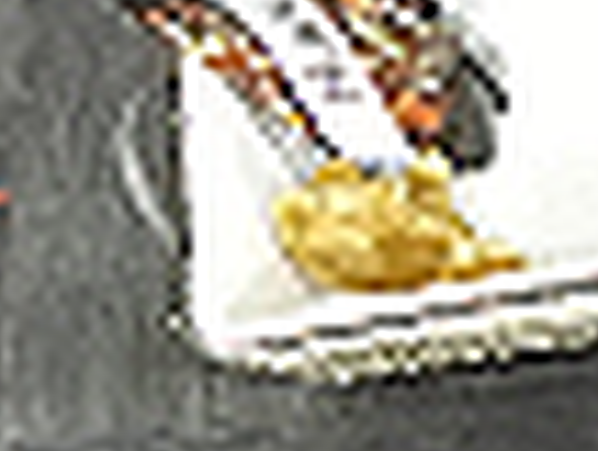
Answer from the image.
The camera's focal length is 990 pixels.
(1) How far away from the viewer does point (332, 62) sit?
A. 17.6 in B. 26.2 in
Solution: B
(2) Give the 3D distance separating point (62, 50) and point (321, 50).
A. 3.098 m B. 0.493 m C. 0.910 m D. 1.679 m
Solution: B
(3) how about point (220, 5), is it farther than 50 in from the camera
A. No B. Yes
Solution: A
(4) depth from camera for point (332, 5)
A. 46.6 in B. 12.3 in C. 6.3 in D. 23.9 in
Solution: D
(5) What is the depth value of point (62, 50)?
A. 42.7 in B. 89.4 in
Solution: A
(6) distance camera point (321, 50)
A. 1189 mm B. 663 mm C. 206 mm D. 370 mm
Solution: B
